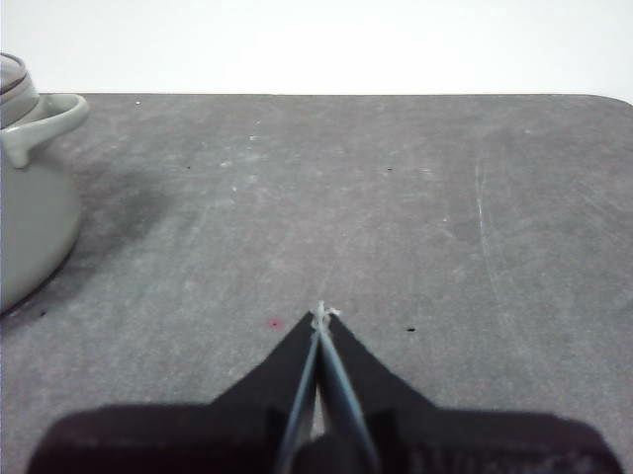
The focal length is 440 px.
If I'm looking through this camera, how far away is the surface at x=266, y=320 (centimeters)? 29.7 cm, roughly.
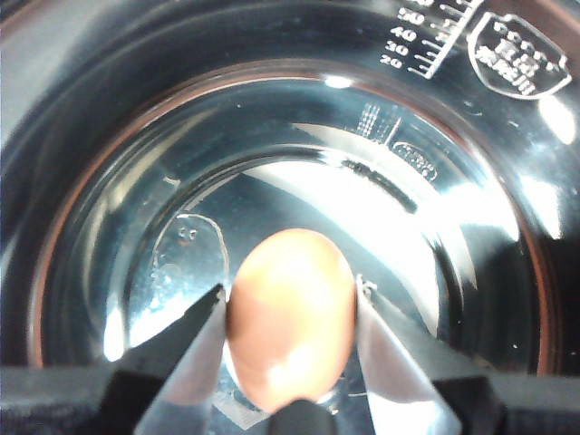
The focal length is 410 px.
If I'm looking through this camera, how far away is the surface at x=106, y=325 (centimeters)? 16.9 cm, roughly.
